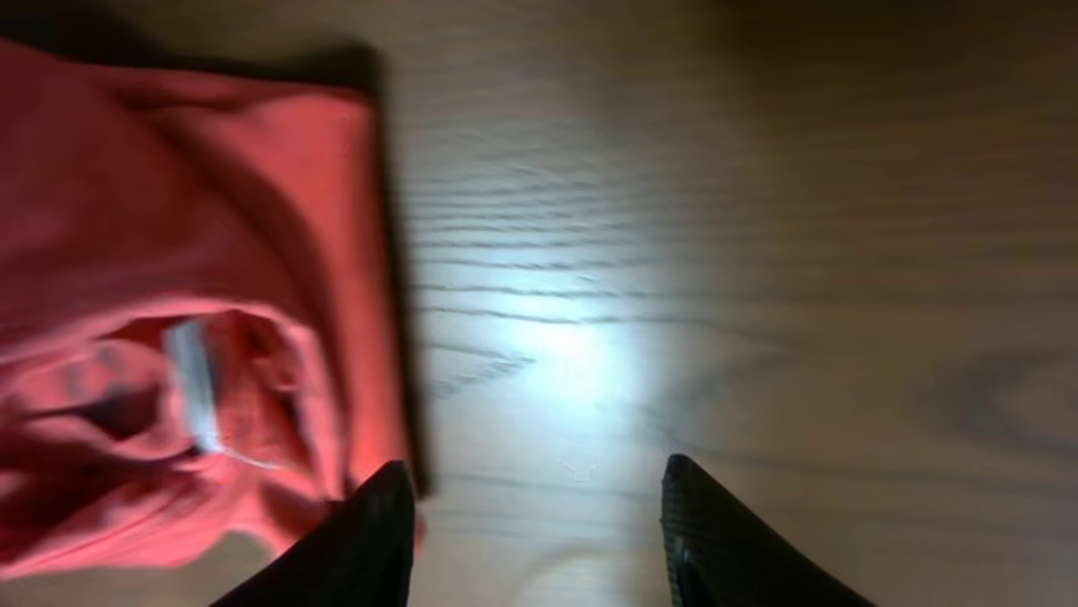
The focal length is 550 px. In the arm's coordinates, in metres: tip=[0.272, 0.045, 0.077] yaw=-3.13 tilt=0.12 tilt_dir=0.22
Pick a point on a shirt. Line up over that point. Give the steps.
Shirt: pixel (187, 304)
Going straight down, the gripper lands at: (568, 284)
Error right in the picture ≈ -0.099 m
Error up in the picture ≈ 0.008 m (measured in the arm's xy plane; from this camera angle, the point appears below the landing spot)
Picture right, in the arm's axes = (cos(yaw), sin(yaw)) = (cos(-3.13), sin(-3.13)) = (-1.000, -0.012)
Picture up, in the arm's axes = (-sin(yaw), cos(yaw)) = (0.012, -1.000)
Move = error right × picture right + error up × picture up = -0.099 × (-1.000, -0.012) + 0.008 × (0.012, -1.000) = (0.099, -0.007) m
Target = tip + move = (0.272, 0.045) + (0.099, -0.007) = (0.371, 0.038) m
Length of the move = √(0.099² + (-0.007)²) = 0.099 m
Lined up before moving (within 0.02 m)? 0.099 ≥ 0.02, so no
